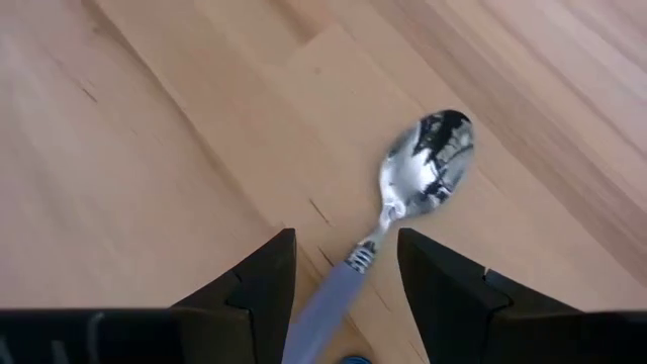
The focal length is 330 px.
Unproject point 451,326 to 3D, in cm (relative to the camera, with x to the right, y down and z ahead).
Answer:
(3.0, 3.2, 7.4)

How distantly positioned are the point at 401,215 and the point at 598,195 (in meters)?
0.097

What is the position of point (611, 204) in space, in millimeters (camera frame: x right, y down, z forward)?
(137, 10, 154)

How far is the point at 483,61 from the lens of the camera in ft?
0.559

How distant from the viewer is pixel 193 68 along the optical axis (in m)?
0.166

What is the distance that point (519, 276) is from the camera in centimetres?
14.5

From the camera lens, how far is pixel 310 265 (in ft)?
0.475

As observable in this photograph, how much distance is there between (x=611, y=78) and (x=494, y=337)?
182 millimetres

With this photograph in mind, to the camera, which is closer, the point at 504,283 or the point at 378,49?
the point at 504,283

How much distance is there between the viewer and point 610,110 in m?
0.165

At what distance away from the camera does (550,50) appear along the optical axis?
173 mm

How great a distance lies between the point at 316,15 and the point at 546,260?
0.539ft

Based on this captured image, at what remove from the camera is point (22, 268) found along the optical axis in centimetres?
14.2

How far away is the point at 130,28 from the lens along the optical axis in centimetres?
17.1

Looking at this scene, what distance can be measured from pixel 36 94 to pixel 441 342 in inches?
8.11

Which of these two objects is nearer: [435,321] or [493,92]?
[435,321]

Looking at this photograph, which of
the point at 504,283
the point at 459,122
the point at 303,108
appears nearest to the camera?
the point at 504,283
